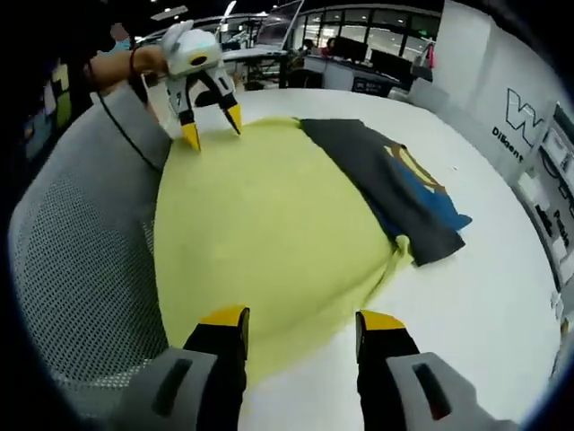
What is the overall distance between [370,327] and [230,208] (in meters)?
0.172

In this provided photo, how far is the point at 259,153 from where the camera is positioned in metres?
0.255

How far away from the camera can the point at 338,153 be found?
0.891ft

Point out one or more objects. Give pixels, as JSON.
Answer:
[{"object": "grey mesh chair", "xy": [81, 260]}]

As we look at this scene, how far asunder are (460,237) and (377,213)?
12.8cm

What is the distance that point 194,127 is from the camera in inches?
8.50

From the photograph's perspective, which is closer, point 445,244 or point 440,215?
point 445,244

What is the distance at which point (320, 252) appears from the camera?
0.175 m

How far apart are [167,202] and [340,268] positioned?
21.1cm

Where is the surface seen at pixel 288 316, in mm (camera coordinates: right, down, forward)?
(-8, 72, 137)

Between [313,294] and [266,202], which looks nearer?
[313,294]

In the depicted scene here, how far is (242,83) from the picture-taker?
9.438 ft

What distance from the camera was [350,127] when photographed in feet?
1.099

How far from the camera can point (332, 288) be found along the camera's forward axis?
0.155 metres

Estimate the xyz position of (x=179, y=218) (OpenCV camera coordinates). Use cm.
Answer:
(-13.1, -0.7, 18.0)

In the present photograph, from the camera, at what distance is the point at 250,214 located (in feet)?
0.632

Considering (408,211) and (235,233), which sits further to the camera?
(408,211)

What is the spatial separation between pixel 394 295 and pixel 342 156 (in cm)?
20.7
